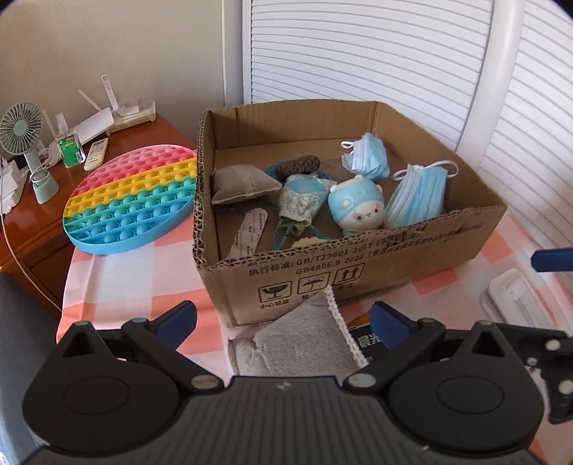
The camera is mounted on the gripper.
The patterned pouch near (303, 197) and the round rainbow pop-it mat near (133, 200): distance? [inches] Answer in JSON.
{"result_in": 7.7}

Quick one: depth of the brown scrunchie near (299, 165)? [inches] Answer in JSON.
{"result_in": 10.0}

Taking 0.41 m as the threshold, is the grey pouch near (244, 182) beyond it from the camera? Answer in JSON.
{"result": false}

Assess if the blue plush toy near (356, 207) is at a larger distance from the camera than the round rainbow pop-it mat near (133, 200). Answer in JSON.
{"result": false}

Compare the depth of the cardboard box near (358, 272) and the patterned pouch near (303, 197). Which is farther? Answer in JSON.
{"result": "patterned pouch"}

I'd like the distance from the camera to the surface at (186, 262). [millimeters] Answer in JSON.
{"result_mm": 230}

